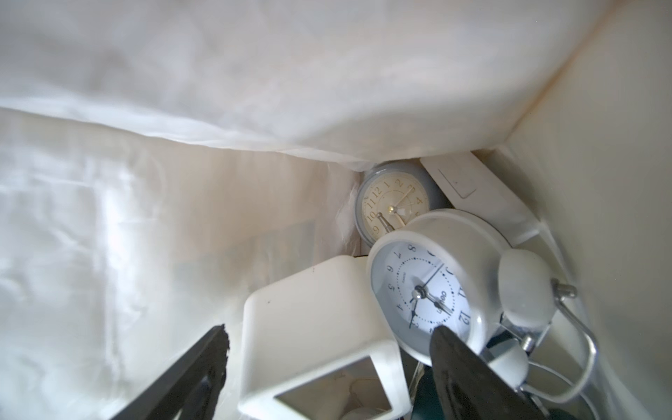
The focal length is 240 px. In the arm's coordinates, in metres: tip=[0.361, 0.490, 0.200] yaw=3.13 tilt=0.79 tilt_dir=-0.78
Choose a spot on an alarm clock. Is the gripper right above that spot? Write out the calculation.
Alarm clock: at (426, 287)
Going straight down, the gripper lands at: (396, 294)
Error right in the picture ~ 0.019 m
Error up in the picture ~ 0.006 m
Picture right, in the arm's axes = (cos(yaw), sin(yaw)) = (cos(3.13), sin(3.13)) = (-1.000, 0.012)
Picture up, in the arm's axes = (-sin(yaw), cos(yaw)) = (-0.012, -1.000)
Move = error right * picture right + error up * picture up = 0.019 * (-1.000, 0.012) + 0.006 * (-0.012, -1.000) = (-0.019, -0.006) m
Target = tip + move = (0.361, 0.490) + (-0.019, -0.006) = (0.342, 0.484) m
Length of the move = sqrt((-0.019)**2 + (-0.006)**2) = 0.01992 m
Lined up (within 0.02 m)? 0.01992 < 0.02, so yes
